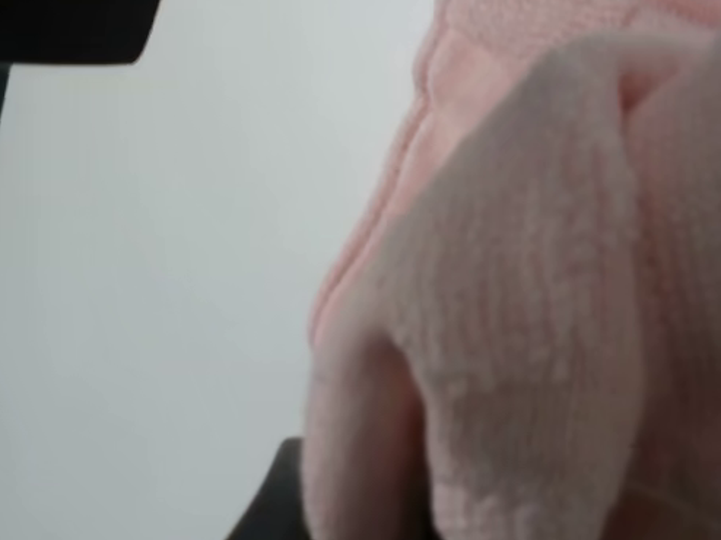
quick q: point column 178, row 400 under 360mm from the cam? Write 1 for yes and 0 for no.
1
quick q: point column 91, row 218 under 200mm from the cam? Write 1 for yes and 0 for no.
0
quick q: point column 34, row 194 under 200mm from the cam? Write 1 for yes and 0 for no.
0
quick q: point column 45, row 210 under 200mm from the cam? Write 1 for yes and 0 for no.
0
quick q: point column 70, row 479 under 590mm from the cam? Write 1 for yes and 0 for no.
1
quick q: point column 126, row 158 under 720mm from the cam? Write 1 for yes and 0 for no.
1
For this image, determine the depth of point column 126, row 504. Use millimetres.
312
